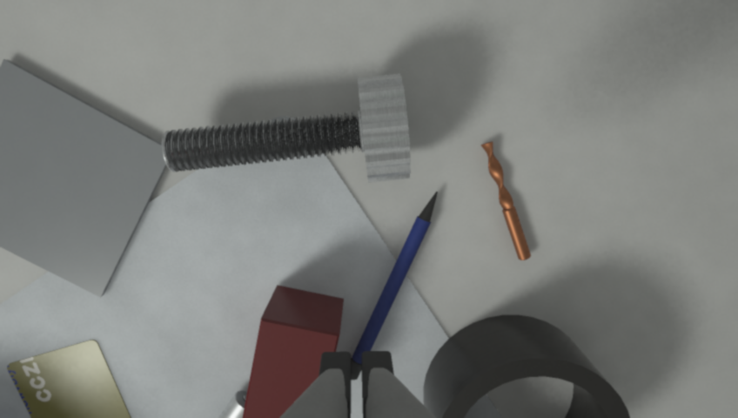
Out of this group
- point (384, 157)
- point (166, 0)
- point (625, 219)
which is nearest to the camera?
point (384, 157)

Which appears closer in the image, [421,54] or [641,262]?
[421,54]

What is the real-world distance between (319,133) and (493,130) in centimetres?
9.1

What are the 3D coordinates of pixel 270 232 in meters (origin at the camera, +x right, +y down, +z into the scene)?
(-0.052, 0.012, 0.266)

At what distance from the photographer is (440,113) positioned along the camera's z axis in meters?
0.26

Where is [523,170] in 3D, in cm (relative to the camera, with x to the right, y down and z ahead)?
(8.0, -2.0, 26.1)

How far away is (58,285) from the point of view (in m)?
0.27

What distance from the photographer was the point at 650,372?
28.6cm

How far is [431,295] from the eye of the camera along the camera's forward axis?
27.5 cm

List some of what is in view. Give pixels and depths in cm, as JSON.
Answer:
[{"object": "block", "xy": [291, 348], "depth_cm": 23.2}, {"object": "bolt", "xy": [307, 136], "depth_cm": 22.6}, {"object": "tile", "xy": [70, 180], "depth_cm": 25.6}, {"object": "pen", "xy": [392, 286], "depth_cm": 26.5}]

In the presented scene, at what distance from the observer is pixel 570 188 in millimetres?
264

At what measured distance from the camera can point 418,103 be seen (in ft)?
0.83

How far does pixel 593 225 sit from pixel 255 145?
0.586ft

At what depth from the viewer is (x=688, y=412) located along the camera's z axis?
0.955 ft

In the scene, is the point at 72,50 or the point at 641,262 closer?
the point at 72,50

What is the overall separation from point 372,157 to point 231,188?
3.41 inches

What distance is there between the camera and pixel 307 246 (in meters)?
0.27

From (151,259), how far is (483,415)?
0.20m
